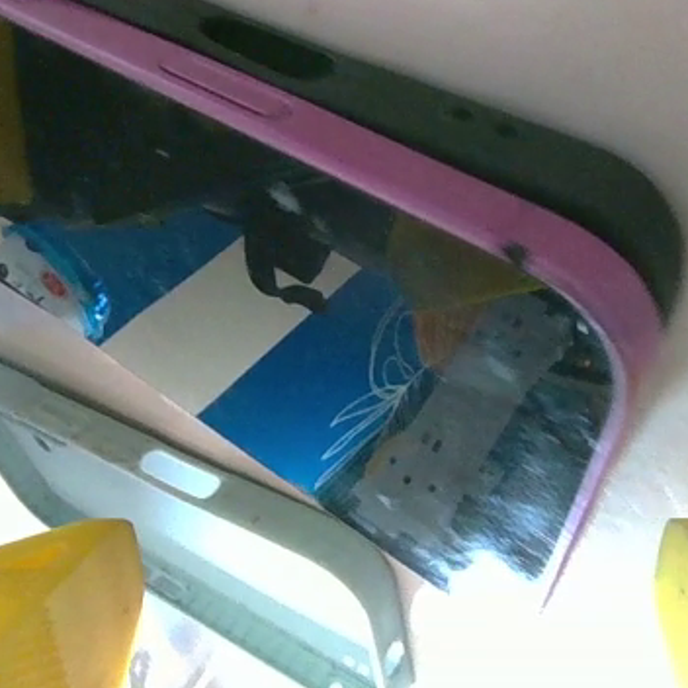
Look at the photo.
Up or down in image to aim the gripper at the dark case seen at x=411, y=106 ... Up.
TCP to the dark case seen at x=411, y=106 along tool axis ... 0.5 in.
